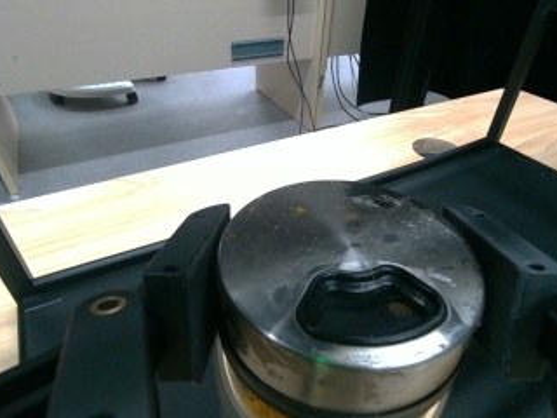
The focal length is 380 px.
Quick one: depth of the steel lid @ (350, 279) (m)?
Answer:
~0.073 meters
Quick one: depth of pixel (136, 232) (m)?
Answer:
~0.252 meters
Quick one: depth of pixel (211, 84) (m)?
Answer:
~2.290 meters
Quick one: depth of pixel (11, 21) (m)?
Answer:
~1.106 meters
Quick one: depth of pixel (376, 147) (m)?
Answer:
~0.350 meters
